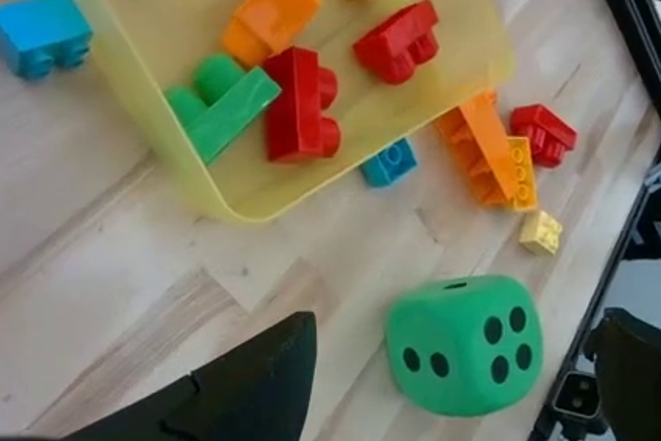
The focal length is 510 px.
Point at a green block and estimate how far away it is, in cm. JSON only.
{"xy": [463, 329], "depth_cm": 30.6}
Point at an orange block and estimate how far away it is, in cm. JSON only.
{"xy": [281, 5], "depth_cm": 27.2}
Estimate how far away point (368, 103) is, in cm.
36.6
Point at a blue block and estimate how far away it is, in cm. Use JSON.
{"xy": [38, 27], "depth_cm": 21.4}
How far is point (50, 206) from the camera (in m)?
0.240
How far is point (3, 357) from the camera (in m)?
0.224
